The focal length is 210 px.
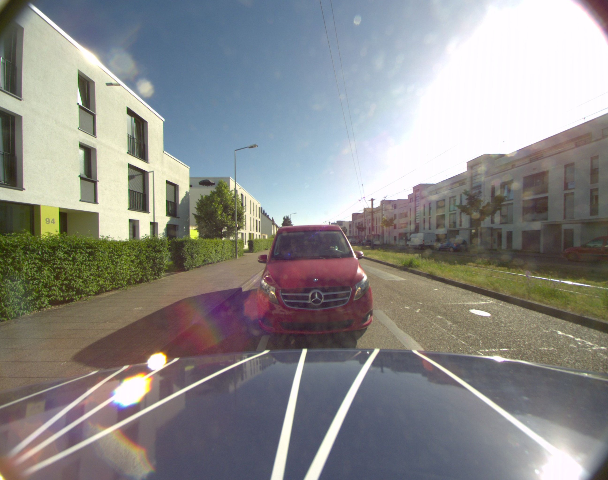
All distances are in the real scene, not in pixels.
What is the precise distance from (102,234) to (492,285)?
576 inches

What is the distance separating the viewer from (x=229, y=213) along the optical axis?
17.0m

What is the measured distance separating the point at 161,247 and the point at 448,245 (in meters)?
29.0

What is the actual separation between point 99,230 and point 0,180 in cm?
293

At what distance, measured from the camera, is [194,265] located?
10.4 meters

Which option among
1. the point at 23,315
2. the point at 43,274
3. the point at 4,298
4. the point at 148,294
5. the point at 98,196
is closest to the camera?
the point at 4,298

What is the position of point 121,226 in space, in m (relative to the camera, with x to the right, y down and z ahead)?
(-8.96, -0.75, 10.40)

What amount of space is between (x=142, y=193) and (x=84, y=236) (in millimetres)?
3755

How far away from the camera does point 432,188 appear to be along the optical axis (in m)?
43.4

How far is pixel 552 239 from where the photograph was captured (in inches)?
775

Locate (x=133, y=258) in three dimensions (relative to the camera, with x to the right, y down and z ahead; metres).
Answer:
(-5.29, 0.50, 6.57)

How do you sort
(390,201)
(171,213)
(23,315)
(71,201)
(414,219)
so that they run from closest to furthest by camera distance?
(23,315)
(71,201)
(171,213)
(414,219)
(390,201)

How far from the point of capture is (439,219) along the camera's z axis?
39.9m

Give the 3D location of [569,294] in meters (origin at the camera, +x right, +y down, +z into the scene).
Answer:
(7.61, 1.48, 6.15)

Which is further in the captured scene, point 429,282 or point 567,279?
point 567,279

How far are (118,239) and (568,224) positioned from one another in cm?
3310

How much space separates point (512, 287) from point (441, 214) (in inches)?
1529

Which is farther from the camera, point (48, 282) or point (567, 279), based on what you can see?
point (567, 279)

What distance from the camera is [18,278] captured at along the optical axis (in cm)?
387

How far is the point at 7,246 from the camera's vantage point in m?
4.04

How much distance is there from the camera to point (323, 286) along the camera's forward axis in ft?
10.5

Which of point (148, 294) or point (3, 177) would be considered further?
point (3, 177)

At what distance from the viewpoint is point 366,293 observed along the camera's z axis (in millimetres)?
3571
